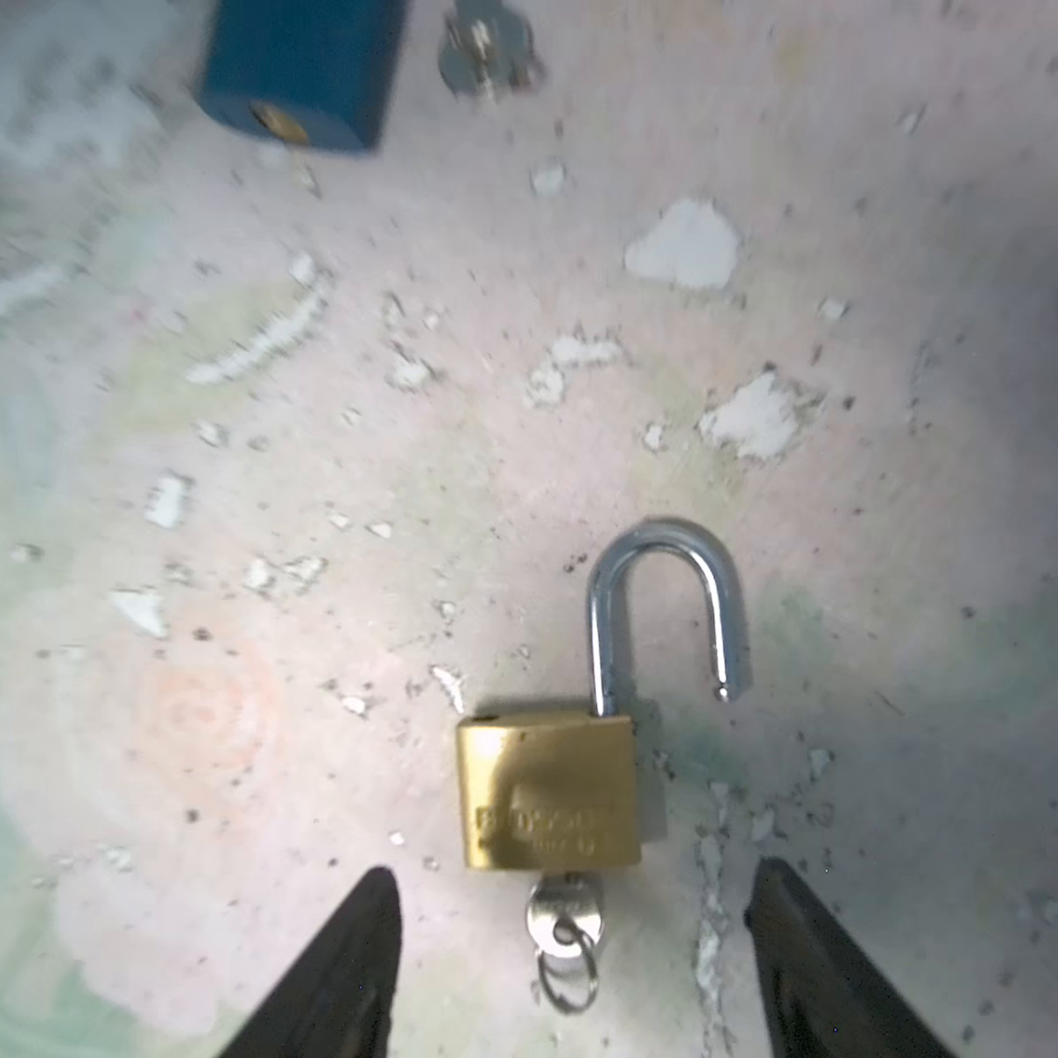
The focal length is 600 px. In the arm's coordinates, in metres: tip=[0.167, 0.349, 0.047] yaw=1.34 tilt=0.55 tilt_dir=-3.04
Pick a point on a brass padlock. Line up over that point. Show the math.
Brass padlock: pixel (549, 792)
Spot straight below the gripper: (581, 843)
Error right in the picture ≈ -0.006 m
Error up in the picture ≈ 0.009 m
Picture right, in the arm's axes = (cos(yaw), sin(yaw)) = (cos(1.34), sin(1.34)) = (0.229, 0.973)
Picture up, in the arm's axes = (-sin(yaw), cos(yaw)) = (-0.973, 0.229)
Move = error right × picture right + error up × picture up = -0.006 × (0.229, 0.973) + 0.009 × (-0.973, 0.229) = (-0.010, -0.004) m
Goal = tip + move = (0.167, 0.349) + (-0.010, -0.004) = (0.157, 0.345) m
Length of the move = √((-0.010)² + (-0.004)²) = 0.011 m
Lined up before moving (within 0.02 m)? 0.011 < 0.02, so yes
